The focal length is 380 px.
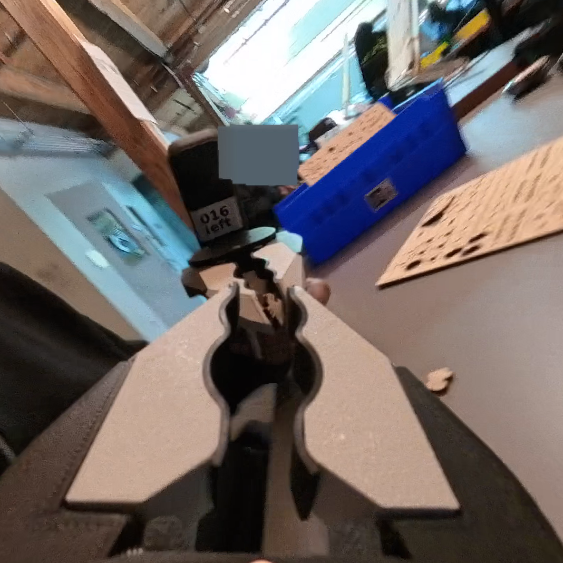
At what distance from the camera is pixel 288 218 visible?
1.905ft

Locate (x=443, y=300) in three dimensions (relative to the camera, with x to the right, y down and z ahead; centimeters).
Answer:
(11.9, 1.6, 28.9)

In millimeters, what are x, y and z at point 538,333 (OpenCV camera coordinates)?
(133, 28, 203)

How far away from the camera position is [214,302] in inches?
4.66

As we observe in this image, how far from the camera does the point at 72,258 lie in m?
4.11

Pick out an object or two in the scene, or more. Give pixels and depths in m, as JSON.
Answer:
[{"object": "flat wooden sheet", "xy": [524, 196], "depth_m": 0.340}]

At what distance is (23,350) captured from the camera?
0.29 m

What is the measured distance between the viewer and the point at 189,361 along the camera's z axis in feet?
0.30

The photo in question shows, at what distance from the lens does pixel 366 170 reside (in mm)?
572

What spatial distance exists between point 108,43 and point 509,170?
5.78 meters

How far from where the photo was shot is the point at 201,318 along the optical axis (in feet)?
0.36

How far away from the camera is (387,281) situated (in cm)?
37.2
